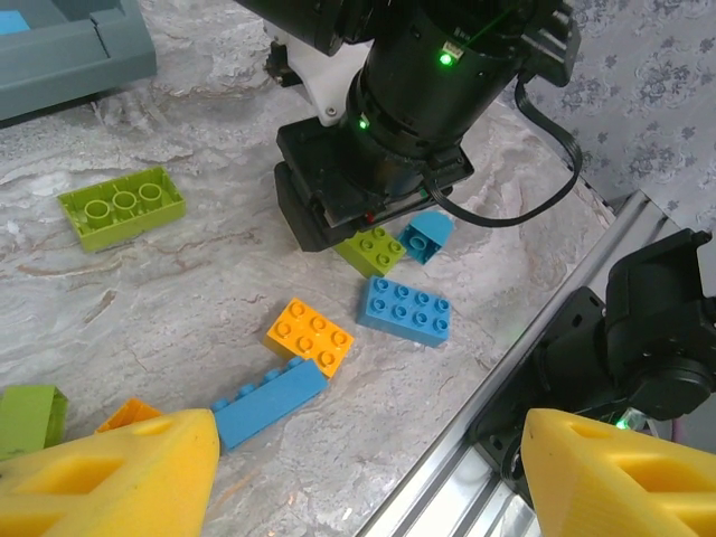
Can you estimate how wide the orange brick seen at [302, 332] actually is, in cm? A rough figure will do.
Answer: 3 cm
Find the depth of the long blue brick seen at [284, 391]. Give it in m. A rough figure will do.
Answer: 0.24 m
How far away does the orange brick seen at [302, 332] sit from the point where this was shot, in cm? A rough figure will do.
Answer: 27 cm
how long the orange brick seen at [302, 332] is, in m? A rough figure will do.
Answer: 0.05 m
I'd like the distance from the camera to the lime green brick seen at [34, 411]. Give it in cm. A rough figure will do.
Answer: 20 cm
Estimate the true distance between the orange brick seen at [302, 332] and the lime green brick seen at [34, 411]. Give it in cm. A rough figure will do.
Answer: 14 cm
